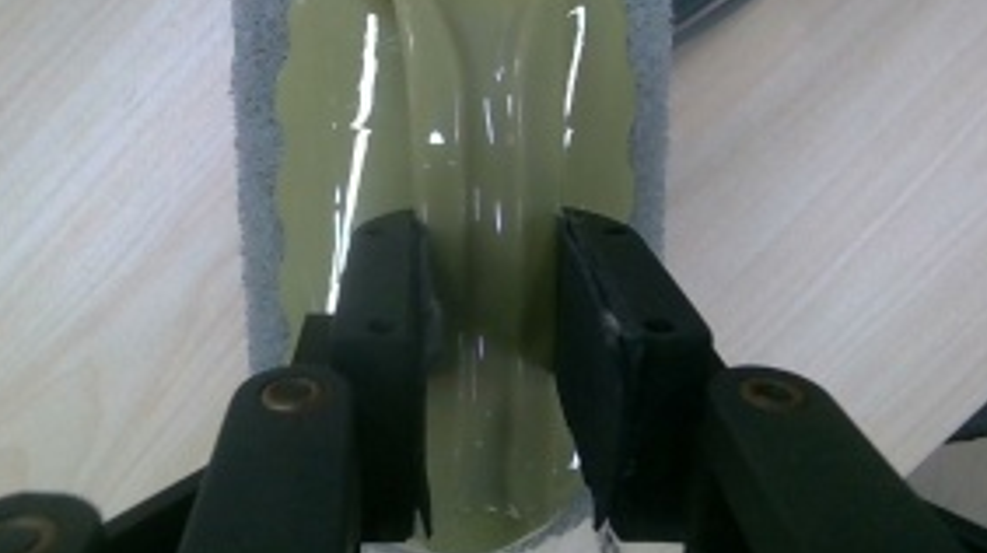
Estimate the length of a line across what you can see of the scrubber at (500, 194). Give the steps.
Physical size: about 8.0 cm
Edges: (239, 194), (663, 194)
Size in pixels = 663 - 239 = 424 px
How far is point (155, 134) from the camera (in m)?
0.252
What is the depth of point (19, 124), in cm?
24.9
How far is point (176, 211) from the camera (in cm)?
25.7
